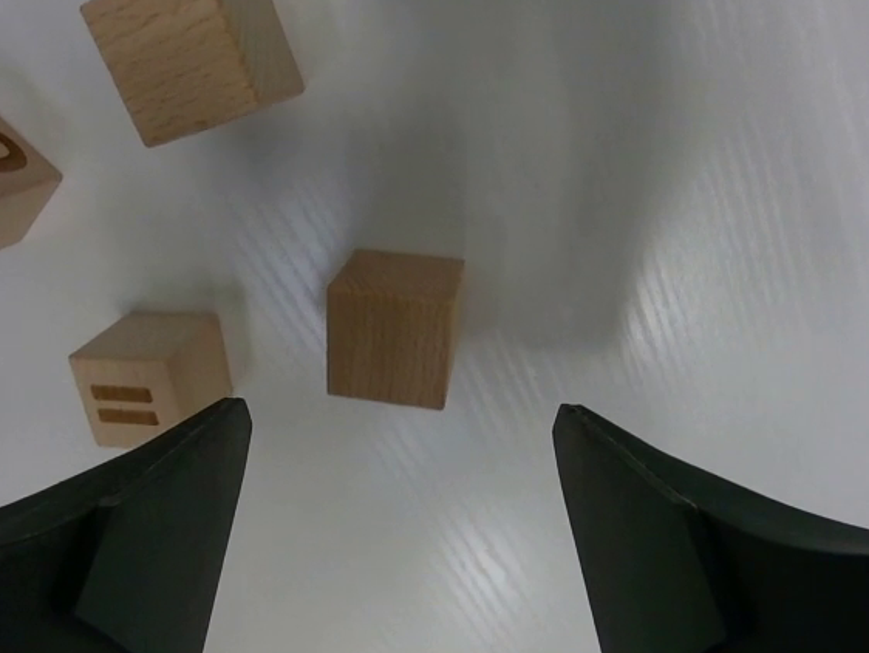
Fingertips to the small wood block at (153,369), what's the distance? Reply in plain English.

Straight-line range from the fingertips to the small wood block at (153,369): 6.5 cm.

